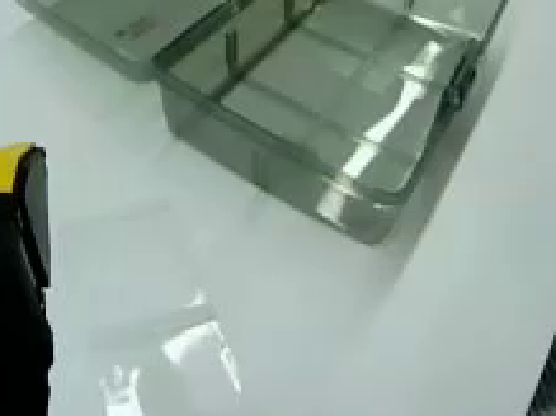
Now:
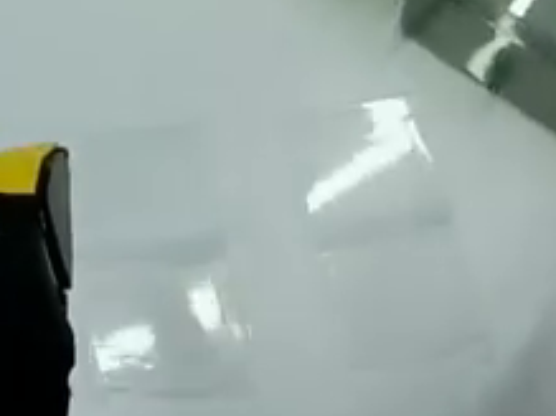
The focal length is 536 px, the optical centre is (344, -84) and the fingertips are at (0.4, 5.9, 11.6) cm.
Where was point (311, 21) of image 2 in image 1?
[83, 128]
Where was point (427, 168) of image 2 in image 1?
[192, 275]
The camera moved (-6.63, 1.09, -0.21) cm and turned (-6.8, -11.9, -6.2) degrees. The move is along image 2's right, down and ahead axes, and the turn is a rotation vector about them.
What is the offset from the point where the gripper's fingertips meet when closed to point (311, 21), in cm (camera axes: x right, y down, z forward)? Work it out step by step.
In image 1: (83, 128)
Lens distortion: too large to triangulate
Depth by eye ≈ 24.8 cm
Right of the camera ≈ -1.6 cm
Down from the camera ≈ 5.0 cm
From the fingertips = (right, down, depth) − fingertips = (-1.6, 5.0, 24.8) − (0.4, 5.9, 11.6) = (-2.0, -0.9, 13.2) cm
Would the fingertips close on that exact spot? no
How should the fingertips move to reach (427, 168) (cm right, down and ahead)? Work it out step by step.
In image 1: (192, 275)
Lens distortion: too large to triangulate
Depth by eye ≈ 19.1 cm
Right of the camera ≈ 3.3 cm
Down from the camera ≈ 9.9 cm
From the fingertips = (right, down, depth) − fingertips = (3.3, 9.9, 19.1) − (0.4, 5.9, 11.6) = (2.9, 4.0, 7.5) cm
Would the fingertips close on that exact spot? no
